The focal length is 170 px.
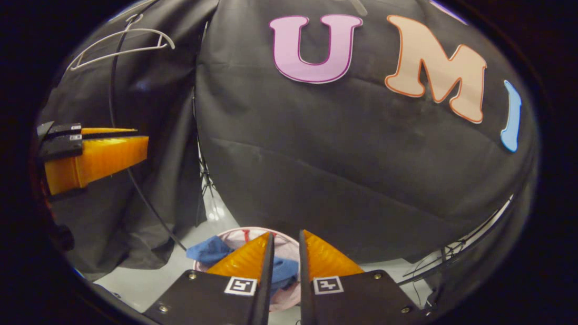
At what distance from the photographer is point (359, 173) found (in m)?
0.476

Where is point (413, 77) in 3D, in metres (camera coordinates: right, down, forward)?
(0.318, -0.248, 0.285)

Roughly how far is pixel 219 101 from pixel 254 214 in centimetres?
60.5

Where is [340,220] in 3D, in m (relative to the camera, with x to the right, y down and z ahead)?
(0.198, 0.250, 0.587)

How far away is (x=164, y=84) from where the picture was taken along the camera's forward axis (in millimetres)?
414

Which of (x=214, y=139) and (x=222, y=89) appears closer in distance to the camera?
(x=222, y=89)

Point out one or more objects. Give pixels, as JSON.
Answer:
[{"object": "pale floor", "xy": [159, 277]}, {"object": "blue clothes", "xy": [211, 250]}, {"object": "laundry hamper", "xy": [291, 299]}]

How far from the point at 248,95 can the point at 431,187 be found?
2.235 ft

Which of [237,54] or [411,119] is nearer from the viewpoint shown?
[411,119]

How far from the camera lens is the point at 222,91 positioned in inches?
20.77

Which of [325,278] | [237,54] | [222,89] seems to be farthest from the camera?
[222,89]

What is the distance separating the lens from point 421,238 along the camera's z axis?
18.38 inches

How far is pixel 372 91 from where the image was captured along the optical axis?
36.2cm

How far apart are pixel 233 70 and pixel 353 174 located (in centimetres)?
55.6

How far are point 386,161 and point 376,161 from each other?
2.9 cm

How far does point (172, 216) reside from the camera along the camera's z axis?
0.674 metres

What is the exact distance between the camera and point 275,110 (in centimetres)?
49.4

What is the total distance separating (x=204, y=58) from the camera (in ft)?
1.551
